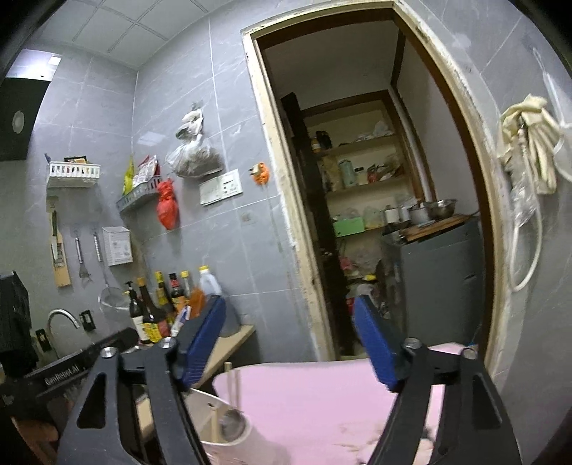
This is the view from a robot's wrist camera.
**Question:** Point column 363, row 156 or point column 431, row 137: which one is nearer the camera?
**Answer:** Point column 431, row 137.

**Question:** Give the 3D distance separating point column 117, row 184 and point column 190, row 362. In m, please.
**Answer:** 1.119 m.

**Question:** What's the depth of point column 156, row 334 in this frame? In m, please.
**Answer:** 0.656 m.

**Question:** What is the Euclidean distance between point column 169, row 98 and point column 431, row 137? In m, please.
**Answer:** 1.586 m.

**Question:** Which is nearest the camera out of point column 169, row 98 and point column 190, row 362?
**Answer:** Point column 190, row 362.

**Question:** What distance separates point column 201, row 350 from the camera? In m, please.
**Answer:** 0.079 m.

